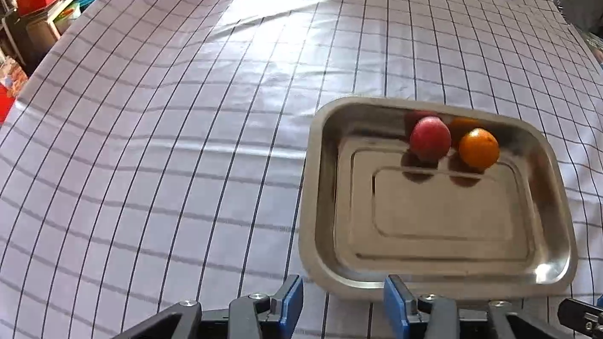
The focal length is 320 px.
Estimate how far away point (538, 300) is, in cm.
25.7
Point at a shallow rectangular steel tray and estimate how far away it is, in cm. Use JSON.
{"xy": [439, 267], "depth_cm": 26.4}
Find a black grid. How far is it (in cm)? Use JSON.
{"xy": [171, 143], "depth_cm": 29.5}
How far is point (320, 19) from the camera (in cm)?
39.6
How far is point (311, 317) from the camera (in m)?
0.24
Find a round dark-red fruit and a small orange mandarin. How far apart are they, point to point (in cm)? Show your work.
Round dark-red fruit: pixel (430, 139), depth ≈ 27.9 cm
Small orange mandarin: pixel (479, 148), depth ≈ 28.2 cm
Difference across the image ≈ 5.1 cm
Depth difference = 28.2 - 27.9 = 0.3 cm
Distance = √(difference across the image² + depth difference²) = √(5.1² + 0.3²) = 5.1 cm
